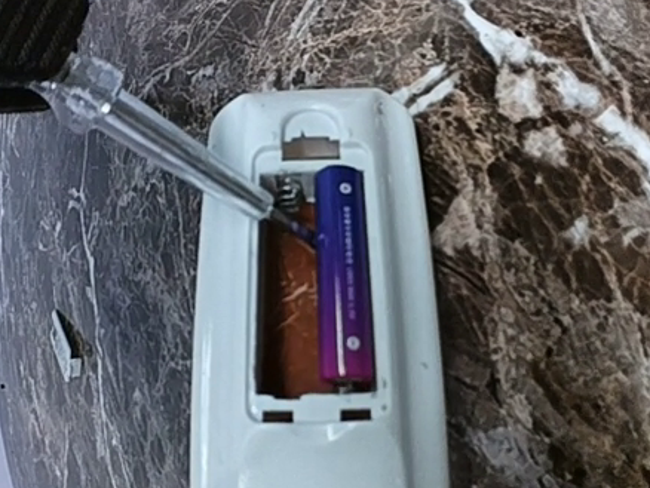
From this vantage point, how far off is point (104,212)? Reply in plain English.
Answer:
Around 10.0 inches.
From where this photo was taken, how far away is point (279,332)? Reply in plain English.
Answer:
Point (279,332) sits about 3.8 inches away.
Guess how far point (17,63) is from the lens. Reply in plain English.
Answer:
It's roughly 2.4 inches from the lens.
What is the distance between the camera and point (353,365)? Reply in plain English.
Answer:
3.5 inches from the camera.
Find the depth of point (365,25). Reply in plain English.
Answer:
I'd estimate 5.4 inches.
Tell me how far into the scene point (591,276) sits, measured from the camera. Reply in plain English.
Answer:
Around 3.7 inches.
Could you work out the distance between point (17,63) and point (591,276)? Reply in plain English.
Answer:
4.3 inches or so.
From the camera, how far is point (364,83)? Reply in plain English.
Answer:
The camera is 5.4 inches from point (364,83).
